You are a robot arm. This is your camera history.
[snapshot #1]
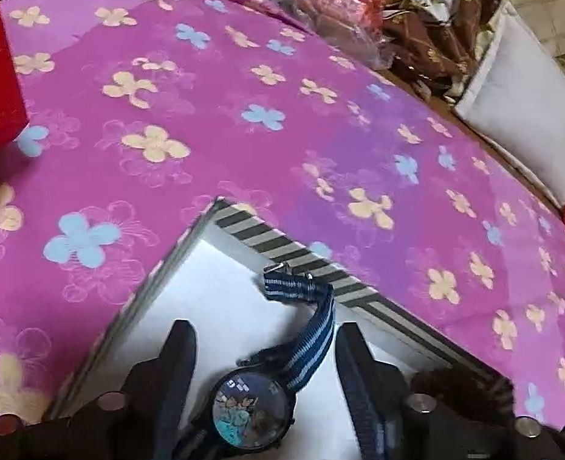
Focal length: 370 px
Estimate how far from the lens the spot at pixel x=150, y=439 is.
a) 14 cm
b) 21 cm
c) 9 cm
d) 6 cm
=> d
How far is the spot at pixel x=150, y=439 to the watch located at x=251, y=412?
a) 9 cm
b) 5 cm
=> a
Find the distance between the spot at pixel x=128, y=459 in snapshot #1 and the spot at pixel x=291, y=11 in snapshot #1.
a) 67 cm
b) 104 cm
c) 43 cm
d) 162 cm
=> a
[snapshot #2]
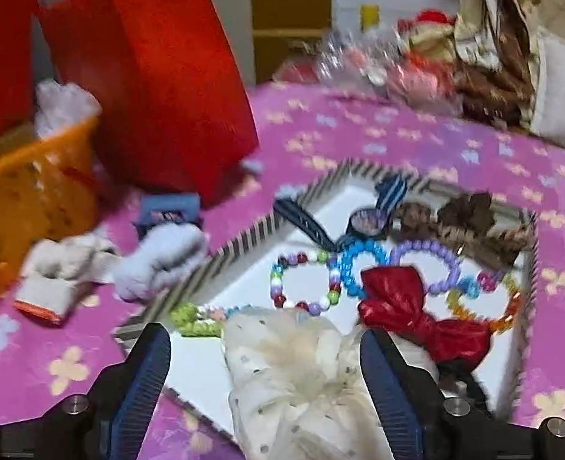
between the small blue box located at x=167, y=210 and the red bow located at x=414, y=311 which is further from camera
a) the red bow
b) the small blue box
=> b
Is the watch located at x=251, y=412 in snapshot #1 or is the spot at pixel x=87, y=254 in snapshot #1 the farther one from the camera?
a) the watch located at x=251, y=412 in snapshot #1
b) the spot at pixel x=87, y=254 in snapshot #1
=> b
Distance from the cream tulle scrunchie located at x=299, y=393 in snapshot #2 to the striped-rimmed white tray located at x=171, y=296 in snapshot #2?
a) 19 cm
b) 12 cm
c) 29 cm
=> b
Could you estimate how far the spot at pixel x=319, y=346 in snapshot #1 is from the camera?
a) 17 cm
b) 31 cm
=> a
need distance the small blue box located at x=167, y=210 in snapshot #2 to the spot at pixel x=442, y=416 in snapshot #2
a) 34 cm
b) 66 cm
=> a
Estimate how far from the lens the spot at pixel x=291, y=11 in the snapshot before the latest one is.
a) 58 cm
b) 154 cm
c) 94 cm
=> a
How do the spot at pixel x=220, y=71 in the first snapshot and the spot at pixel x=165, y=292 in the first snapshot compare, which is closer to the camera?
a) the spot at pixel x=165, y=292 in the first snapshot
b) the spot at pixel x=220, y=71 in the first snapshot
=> a
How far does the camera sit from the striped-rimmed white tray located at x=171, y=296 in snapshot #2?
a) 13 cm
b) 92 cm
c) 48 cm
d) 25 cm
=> d
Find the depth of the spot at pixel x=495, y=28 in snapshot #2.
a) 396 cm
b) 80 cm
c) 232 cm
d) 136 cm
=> b
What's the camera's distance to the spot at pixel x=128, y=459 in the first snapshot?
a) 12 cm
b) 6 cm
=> b
